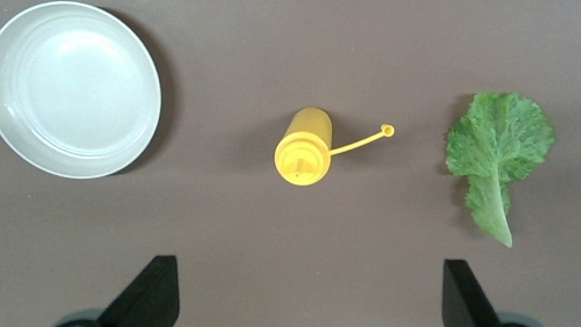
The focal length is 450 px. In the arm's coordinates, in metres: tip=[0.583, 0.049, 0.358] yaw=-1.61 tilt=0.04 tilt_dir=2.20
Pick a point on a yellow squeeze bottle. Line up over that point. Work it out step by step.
Yellow squeeze bottle: at (303, 152)
Going straight down, the gripper lands at: (340, 113)
Gap right in the image ~ -0.027 m
Gap up in the image ~ -0.008 m
Image right, in the arm's axes = (cos(yaw), sin(yaw)) = (cos(-1.61), sin(-1.61)) = (-0.039, -0.999)
Image up, in the arm's axes = (-sin(yaw), cos(yaw)) = (0.999, -0.039)
Move = gap right * image right + gap up * image up = -0.027 * (-0.039, -0.999) + (-0.008) * (0.999, -0.039) = (-0.007, 0.027) m
Goal = tip + move = (0.583, 0.049) + (-0.007, 0.027) = (0.576, 0.076) m
Length of the move = sqrt((-0.007)**2 + 0.027**2) = 0.028 m
Already lined up (within 0.02 m)? 0.028 >= 0.02, so no
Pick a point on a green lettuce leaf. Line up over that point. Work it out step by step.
Green lettuce leaf: at (503, 137)
Going straight down, the gripper lands at: (340, 113)
Gap right in the image ~ 0.181 m
Gap up in the image ~ -0.025 m
Image right, in the arm's axes = (cos(yaw), sin(yaw)) = (cos(-1.61), sin(-1.61)) = (-0.039, -0.999)
Image up, in the arm's axes = (-sin(yaw), cos(yaw)) = (0.999, -0.039)
Move = gap right * image right + gap up * image up = 0.181 * (-0.039, -0.999) + (-0.025) * (0.999, -0.039) = (-0.032, -0.180) m
Goal = tip + move = (0.583, 0.049) + (-0.032, -0.180) = (0.551, -0.131) m
Length of the move = sqrt((-0.032)**2 + (-0.180)**2) = 0.183 m
Already lined up (within 0.02 m)? 0.183 >= 0.02, so no
